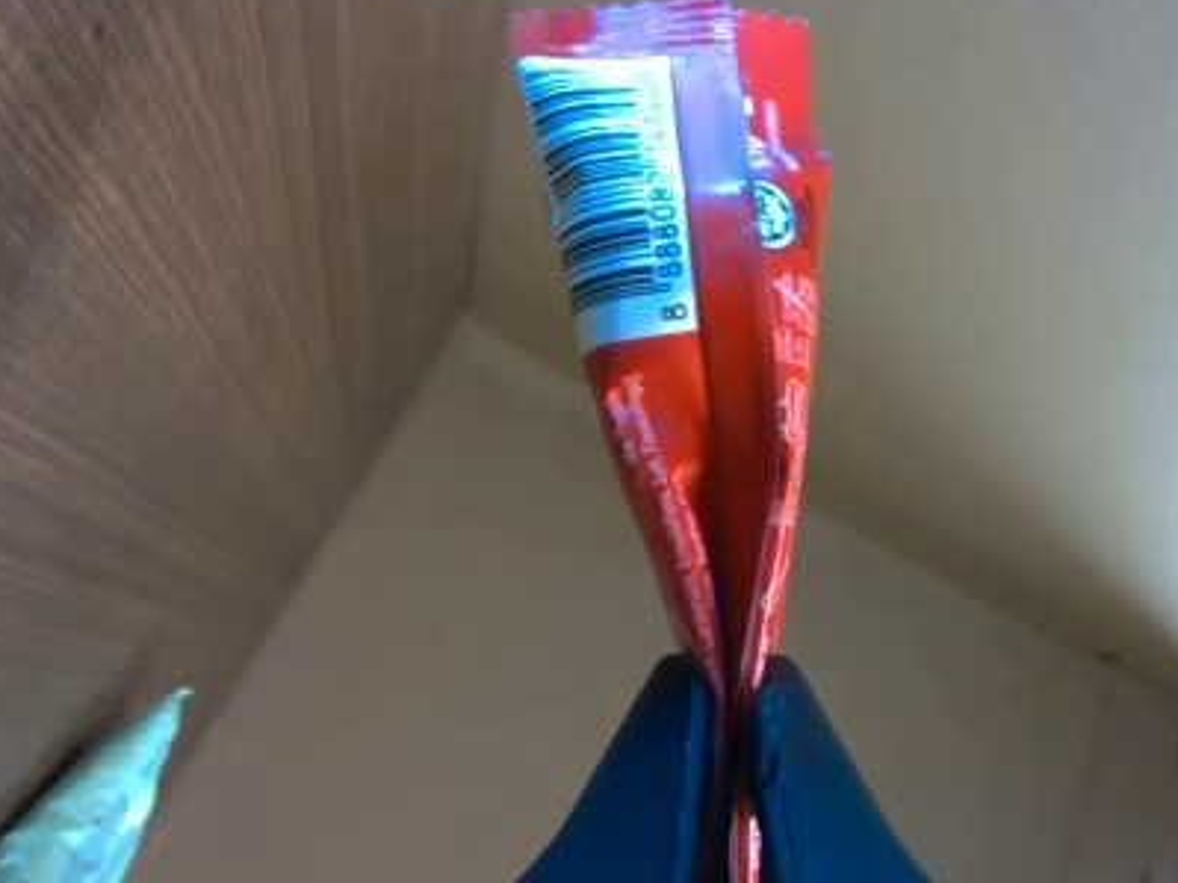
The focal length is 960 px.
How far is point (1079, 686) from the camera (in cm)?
75.5
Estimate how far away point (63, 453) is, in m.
0.228
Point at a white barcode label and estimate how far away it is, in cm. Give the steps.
Position in the image: (597, 98)
Opposite edges: (592, 60), (645, 339)
Span in pixels = √((645 − 592)² + (339 − 60)²) = 284 px
Real span ≈ 2.8 cm
Depth = focal length × real span / span in pixels = 960 × 2.8 / 284 = 9.5 cm
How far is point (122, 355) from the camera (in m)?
0.232
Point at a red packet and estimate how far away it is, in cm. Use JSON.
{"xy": [662, 81], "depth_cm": 9.4}
